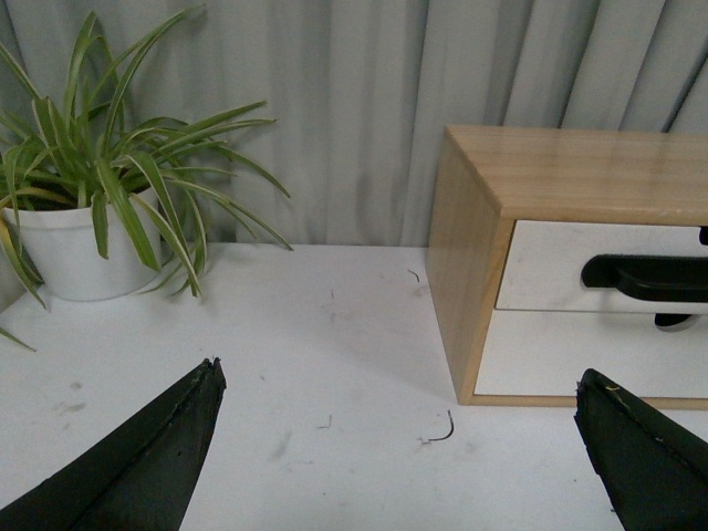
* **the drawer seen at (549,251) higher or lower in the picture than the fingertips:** higher
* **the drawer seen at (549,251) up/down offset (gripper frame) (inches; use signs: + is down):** 3.3
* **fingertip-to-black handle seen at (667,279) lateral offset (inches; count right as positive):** 8.8
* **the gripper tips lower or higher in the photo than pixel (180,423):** higher
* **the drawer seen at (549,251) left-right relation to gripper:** right
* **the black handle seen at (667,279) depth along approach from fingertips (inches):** 7.9
